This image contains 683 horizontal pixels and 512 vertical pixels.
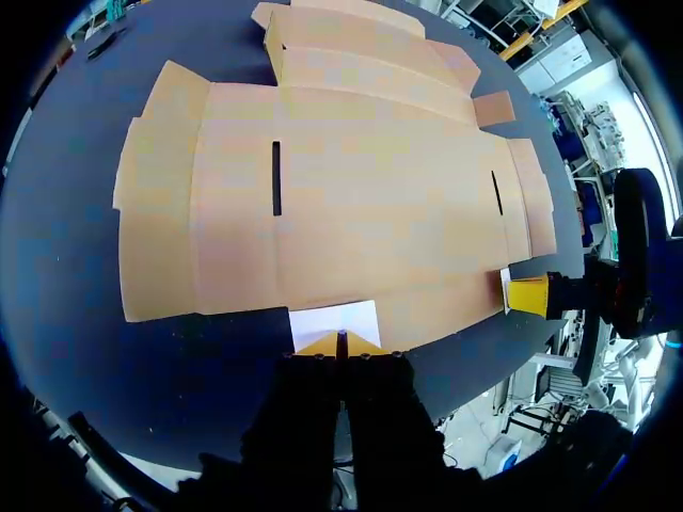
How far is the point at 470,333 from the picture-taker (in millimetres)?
139

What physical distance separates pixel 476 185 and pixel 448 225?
5.7cm

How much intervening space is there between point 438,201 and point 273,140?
111mm

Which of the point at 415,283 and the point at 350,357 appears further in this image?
the point at 415,283

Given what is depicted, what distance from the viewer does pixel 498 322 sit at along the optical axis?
0.152m

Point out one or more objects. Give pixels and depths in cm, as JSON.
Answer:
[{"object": "box", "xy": [342, 204], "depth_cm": 11.9}]

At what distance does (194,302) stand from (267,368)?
4.9 centimetres

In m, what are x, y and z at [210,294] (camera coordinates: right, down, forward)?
(-0.064, 0.022, 0.094)

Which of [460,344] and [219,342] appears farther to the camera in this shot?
[460,344]

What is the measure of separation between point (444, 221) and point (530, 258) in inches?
5.39

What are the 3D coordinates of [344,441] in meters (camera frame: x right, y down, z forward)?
(0.001, 0.118, 0.102)

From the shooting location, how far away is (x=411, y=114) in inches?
5.82

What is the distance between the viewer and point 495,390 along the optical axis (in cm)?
114.1

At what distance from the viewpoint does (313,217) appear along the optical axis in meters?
0.114

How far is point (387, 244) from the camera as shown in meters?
0.124

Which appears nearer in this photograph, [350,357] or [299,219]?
[350,357]

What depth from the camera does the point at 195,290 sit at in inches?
3.62

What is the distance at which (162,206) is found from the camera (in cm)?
9.0
